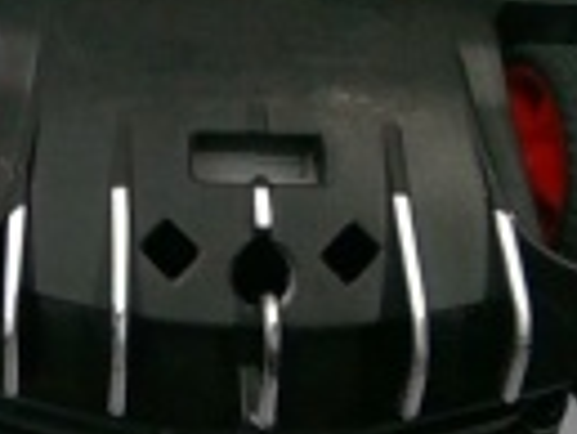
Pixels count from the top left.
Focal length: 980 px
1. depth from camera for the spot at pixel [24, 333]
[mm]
68 mm
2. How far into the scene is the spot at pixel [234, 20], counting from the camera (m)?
0.078 m
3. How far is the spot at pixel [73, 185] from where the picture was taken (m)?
0.069 m
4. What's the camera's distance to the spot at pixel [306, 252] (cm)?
7.0 cm
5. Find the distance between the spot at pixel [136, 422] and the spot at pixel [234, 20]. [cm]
3.2 cm
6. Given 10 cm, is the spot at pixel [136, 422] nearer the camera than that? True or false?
true
